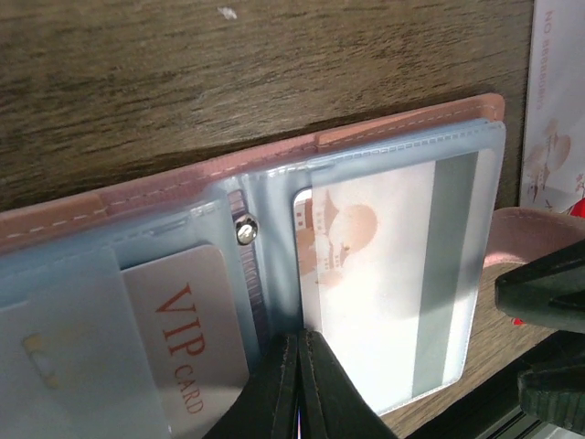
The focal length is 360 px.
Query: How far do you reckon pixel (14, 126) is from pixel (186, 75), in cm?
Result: roughly 2.7 cm
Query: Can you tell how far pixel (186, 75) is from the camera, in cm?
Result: roughly 6.2 cm
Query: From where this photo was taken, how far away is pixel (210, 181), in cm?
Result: roughly 6.6 cm
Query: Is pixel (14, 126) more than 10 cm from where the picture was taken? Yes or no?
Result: no
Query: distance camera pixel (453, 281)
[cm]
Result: roughly 10.6 cm
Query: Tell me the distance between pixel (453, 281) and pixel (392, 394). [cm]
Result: roughly 4.4 cm
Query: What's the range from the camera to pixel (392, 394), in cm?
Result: roughly 11.8 cm
